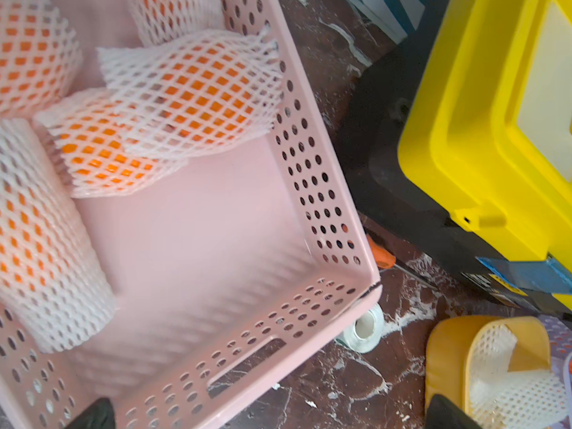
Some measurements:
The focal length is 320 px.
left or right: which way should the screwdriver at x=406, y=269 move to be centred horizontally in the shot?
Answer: left
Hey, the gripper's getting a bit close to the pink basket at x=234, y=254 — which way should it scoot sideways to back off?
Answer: right
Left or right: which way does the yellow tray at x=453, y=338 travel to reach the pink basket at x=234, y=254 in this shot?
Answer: left
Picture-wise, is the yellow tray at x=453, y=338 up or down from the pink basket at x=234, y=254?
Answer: down
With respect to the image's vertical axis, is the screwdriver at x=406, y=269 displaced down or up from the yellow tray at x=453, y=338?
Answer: up
